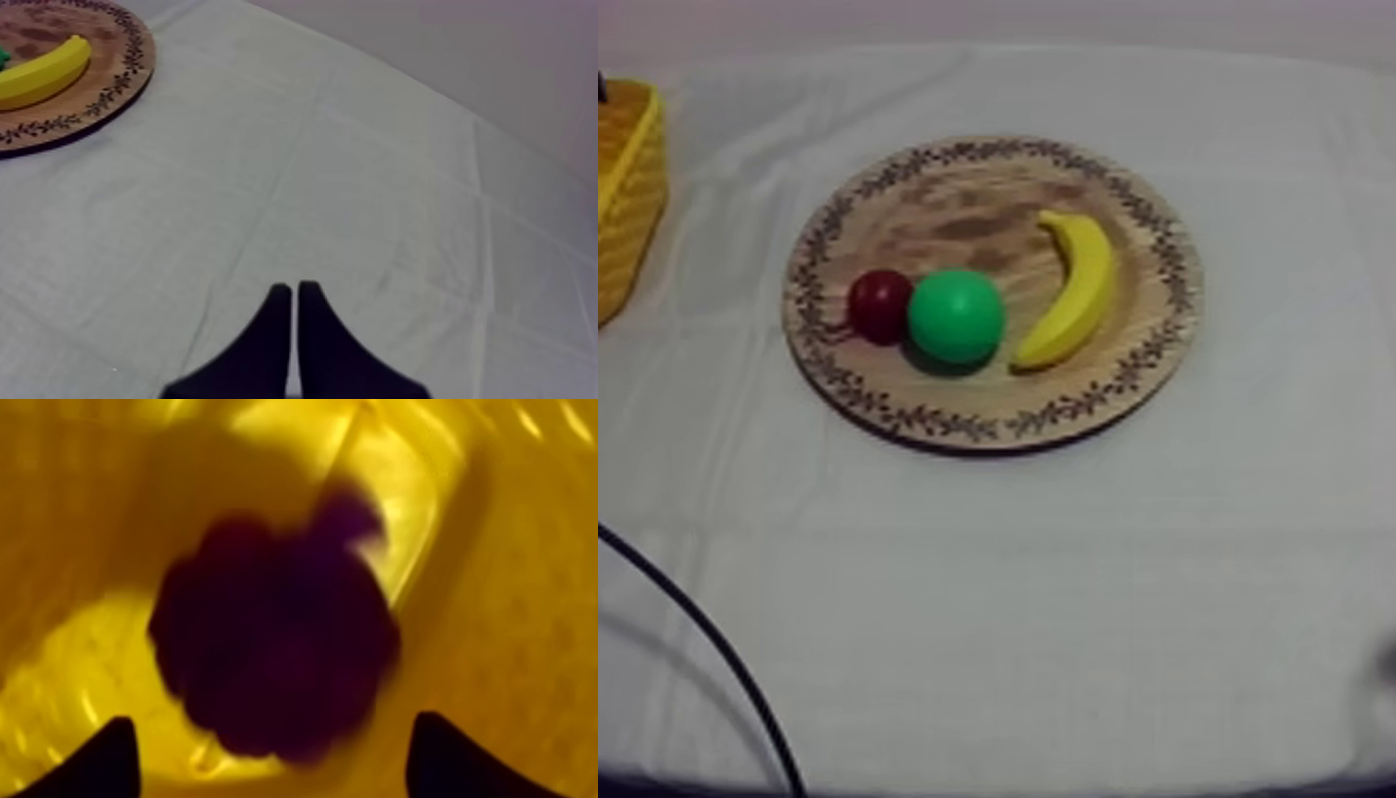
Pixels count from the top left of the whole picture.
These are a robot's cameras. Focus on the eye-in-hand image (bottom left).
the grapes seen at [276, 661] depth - 20.8 cm.
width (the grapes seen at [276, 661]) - 9.3 cm.
